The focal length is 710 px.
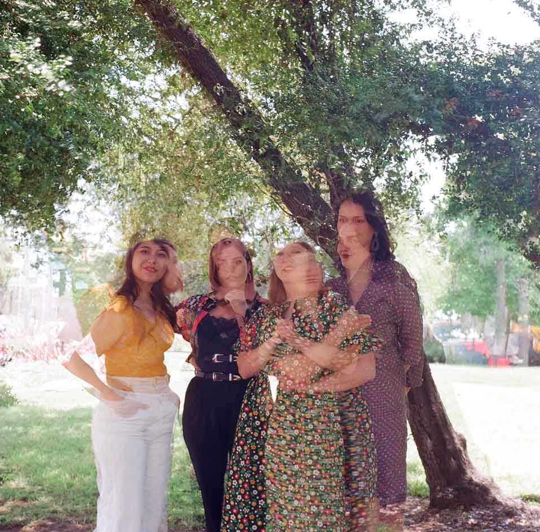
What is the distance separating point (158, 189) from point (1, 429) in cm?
479

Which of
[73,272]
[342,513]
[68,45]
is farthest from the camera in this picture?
[73,272]

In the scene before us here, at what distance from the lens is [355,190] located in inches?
167

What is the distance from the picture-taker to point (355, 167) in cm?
433

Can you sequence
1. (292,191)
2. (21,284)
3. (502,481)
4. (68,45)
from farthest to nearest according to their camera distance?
(21,284)
(502,481)
(292,191)
(68,45)

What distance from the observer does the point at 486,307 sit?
799 inches

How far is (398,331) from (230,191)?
2114 mm

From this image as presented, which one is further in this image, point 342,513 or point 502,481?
point 502,481

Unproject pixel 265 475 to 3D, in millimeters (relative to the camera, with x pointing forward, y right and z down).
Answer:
(2933, -19, 851)

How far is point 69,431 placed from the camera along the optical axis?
30.5 ft

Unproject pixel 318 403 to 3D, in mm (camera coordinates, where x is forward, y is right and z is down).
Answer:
(2821, 188, 541)

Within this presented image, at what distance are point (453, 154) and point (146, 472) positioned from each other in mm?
2402

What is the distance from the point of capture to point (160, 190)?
20.2ft

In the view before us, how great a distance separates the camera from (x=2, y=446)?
27.1 ft

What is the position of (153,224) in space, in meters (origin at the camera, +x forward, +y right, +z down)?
(6.47, -1.06, -0.38)

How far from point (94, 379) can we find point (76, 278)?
6.91 metres

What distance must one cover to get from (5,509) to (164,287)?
354 cm

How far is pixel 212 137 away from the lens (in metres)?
4.89

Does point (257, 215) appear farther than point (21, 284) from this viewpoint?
No

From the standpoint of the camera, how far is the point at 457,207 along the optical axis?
4.26m

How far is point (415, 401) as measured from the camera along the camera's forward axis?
5616 millimetres

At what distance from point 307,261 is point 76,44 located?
2.17 m
